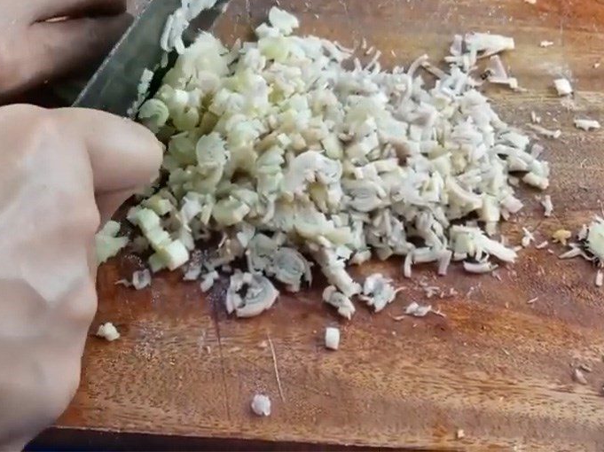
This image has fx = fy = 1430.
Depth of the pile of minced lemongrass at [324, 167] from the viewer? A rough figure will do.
Roughly 52 centimeters.
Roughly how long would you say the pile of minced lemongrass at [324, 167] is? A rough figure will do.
Roughly 16 centimeters.
